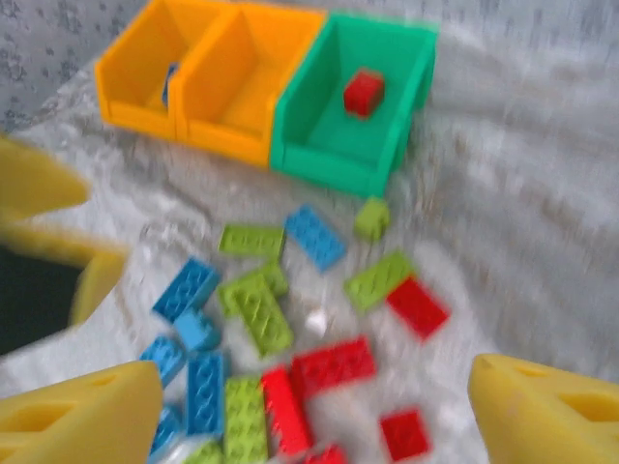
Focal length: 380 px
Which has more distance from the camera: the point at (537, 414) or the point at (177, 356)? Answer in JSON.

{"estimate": "point at (177, 356)"}

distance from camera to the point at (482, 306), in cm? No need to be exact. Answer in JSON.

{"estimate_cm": 32}

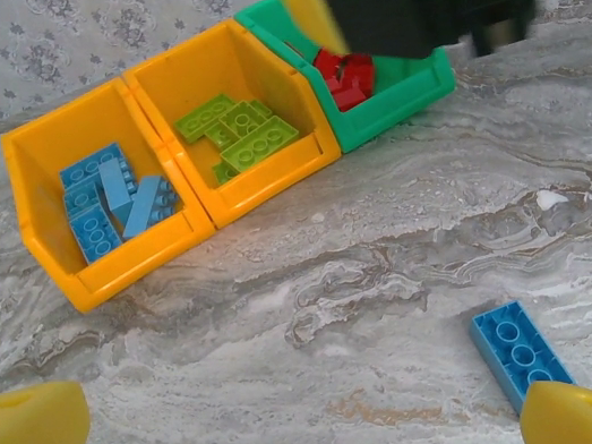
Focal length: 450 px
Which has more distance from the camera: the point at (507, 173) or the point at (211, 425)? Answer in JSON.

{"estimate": "point at (507, 173)"}

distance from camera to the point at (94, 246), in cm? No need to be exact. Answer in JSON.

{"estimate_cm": 37}

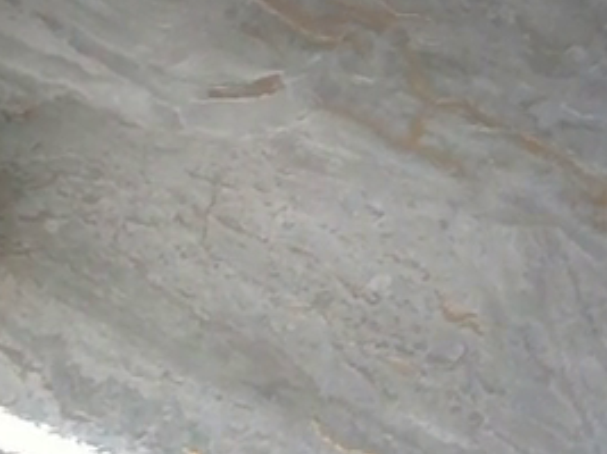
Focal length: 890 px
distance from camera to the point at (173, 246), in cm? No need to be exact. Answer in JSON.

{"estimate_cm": 28}

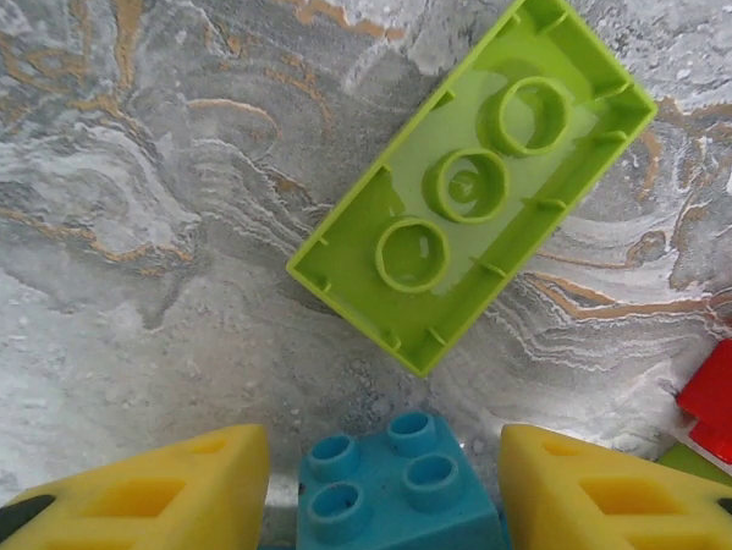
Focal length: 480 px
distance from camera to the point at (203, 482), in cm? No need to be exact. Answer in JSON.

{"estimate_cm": 7}

